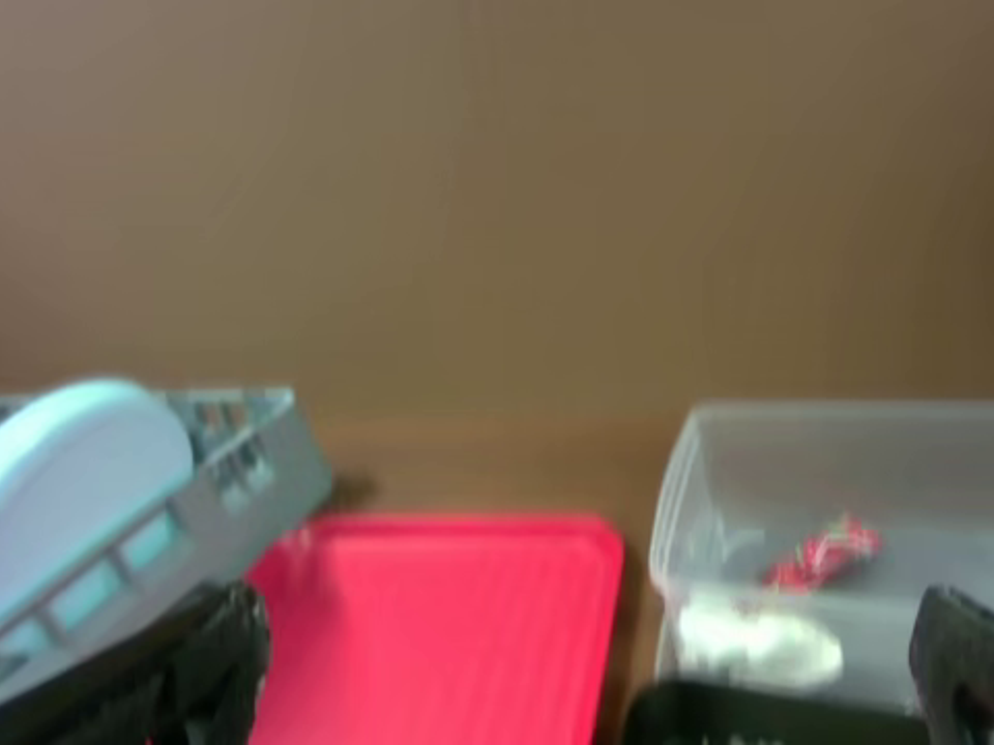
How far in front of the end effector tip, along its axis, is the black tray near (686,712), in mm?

177 mm.

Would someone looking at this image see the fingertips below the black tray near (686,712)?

No.

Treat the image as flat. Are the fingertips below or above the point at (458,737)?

Above.

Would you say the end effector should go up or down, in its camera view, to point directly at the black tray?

Down.

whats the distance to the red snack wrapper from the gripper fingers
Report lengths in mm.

407 mm.

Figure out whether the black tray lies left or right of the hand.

Right.

